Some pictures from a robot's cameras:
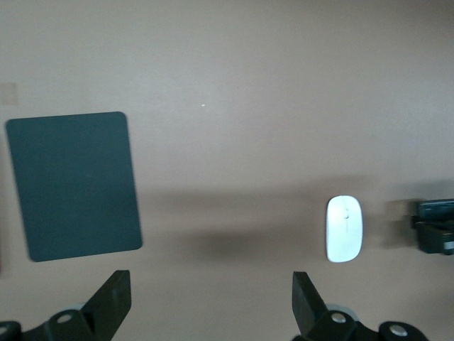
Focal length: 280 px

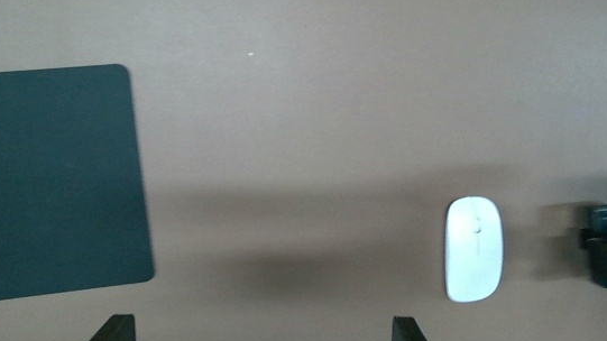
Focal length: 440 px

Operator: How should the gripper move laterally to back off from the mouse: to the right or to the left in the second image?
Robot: Left
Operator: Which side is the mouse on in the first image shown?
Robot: Right
